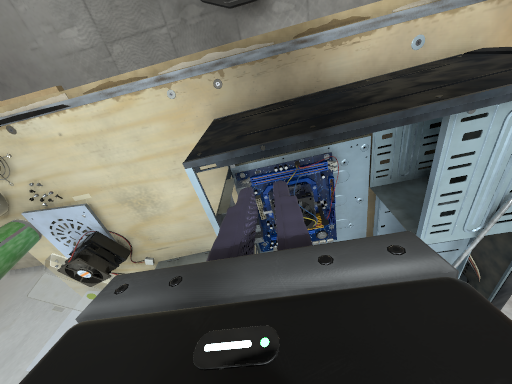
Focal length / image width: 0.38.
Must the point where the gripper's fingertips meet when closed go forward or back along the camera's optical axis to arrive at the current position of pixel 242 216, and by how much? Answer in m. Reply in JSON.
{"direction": "back", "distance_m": 0.054}

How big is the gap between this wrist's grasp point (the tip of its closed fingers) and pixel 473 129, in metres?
0.21

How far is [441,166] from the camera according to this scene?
0.22 m

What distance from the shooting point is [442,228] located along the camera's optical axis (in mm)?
265

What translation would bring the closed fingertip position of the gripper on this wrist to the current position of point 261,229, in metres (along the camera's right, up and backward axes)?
(0.003, -0.076, -0.260)

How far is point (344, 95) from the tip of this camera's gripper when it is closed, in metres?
0.18

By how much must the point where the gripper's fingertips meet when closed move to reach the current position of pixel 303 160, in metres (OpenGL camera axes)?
(0.075, 0.060, -0.181)

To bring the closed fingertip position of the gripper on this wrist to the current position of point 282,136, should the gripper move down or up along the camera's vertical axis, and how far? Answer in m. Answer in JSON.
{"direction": "up", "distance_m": 0.057}

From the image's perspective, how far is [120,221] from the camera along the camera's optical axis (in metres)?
0.47

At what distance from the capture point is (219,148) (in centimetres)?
21.5

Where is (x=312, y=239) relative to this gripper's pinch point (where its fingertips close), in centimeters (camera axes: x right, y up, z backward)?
(11.9, -10.3, -28.6)

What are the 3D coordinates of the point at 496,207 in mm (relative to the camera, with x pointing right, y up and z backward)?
(283, -18, -246)

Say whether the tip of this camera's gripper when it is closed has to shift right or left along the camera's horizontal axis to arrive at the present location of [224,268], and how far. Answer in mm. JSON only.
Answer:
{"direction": "left", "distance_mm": 19}

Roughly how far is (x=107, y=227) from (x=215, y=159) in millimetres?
431

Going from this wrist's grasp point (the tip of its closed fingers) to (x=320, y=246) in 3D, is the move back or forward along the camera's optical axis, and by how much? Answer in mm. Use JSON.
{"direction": "back", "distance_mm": 114}

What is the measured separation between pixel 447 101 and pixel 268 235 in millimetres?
353

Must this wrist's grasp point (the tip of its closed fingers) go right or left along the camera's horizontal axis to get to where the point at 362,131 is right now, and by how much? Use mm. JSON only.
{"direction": "right", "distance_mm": 89}

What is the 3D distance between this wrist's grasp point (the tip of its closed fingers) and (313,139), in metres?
0.07

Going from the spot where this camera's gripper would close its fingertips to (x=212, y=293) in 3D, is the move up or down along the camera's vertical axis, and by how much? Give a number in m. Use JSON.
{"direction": "down", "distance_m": 0.026}

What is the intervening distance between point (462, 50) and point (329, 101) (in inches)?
8.69
